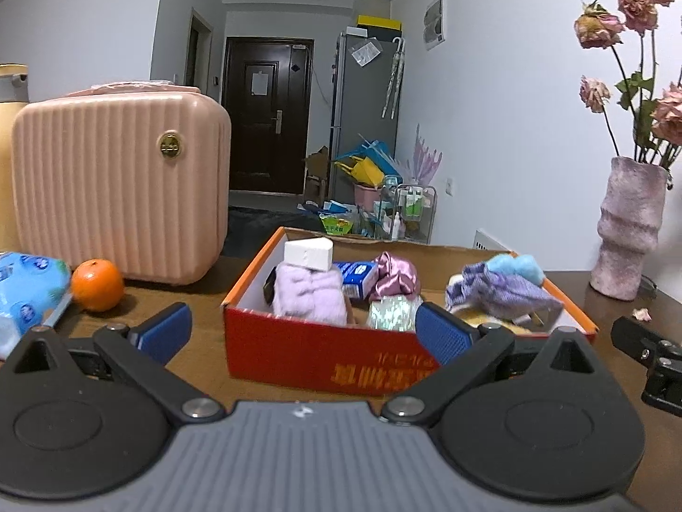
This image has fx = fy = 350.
Operator: To grasp the white sponge, what opening width is needed? Report lengths in centimetres. Tell me briefly.
Robot: Approximately 2.6 cm.
Operator: Estimate the real-world distance between the lilac towel located at (309, 295) and the pink hard case located at (124, 192). Report lengths in centimetres. Tell me briefly.
Robot: About 24.4 cm, straight-line.
Operator: For my depth test, please say which of the pink hard case and the white sponge is the farther object. Tell me briefly.
Robot: The pink hard case, by depth.
Operator: What distance is the blue handkerchief pack from the camera at? Report lengths in centimetres. Answer in a sentence.
Robot: It's 23.5 cm away.
